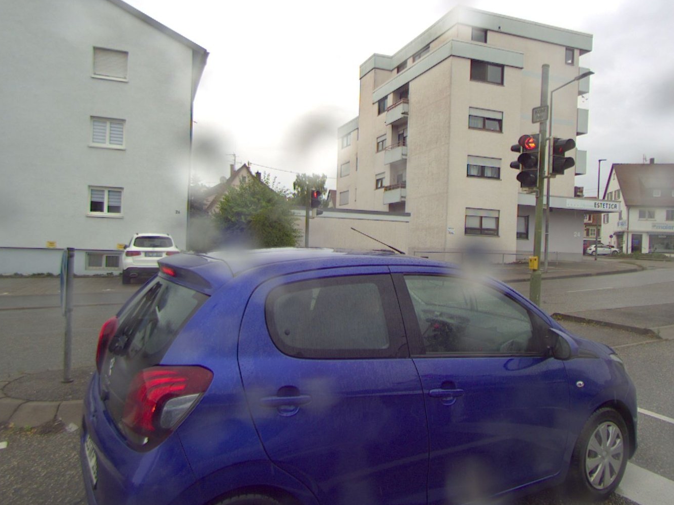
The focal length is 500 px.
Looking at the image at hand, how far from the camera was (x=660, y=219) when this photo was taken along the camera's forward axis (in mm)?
68304

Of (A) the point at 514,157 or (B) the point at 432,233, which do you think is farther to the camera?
(B) the point at 432,233

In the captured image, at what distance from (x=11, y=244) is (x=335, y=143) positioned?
37.1 meters

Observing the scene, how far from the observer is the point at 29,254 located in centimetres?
1865

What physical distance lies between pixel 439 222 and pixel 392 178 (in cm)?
781

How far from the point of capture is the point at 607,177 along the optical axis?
75420 mm

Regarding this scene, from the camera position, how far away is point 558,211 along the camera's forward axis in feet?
114

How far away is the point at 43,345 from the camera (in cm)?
1863

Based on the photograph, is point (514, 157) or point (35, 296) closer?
point (514, 157)

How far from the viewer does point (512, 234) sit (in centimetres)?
3112

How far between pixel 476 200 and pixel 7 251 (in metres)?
23.9

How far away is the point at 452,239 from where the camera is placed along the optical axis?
29.7 meters

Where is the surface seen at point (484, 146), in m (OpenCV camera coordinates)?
(8.86, -6.16, 30.29)

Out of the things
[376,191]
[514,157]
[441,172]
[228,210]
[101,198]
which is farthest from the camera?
[376,191]

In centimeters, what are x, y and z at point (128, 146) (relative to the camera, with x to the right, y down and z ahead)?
(-835, -409, 1976)

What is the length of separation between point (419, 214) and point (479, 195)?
3.83m

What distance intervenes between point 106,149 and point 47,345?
7561mm

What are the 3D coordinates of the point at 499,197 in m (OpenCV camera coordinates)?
(9.92, -3.25, 30.80)

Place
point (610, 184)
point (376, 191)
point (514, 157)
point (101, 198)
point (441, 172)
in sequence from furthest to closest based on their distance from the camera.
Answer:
point (610, 184) → point (376, 191) → point (441, 172) → point (101, 198) → point (514, 157)

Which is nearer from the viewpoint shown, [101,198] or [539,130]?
[539,130]

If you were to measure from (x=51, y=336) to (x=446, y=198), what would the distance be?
21237mm

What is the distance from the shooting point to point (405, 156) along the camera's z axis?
33.8 m

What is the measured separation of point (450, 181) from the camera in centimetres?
2952
